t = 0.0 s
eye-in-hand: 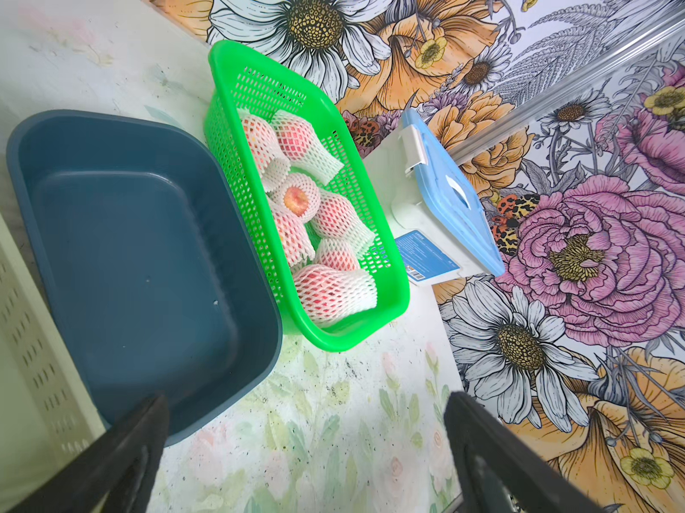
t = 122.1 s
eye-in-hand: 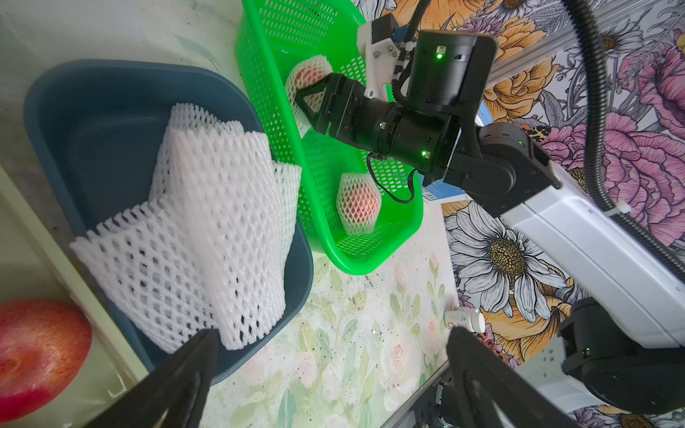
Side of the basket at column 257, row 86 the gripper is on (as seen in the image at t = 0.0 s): right
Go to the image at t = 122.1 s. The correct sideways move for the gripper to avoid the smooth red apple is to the right.
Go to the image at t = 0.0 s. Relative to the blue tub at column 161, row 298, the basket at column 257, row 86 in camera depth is farther.
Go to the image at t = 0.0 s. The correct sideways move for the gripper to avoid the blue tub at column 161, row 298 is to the right.
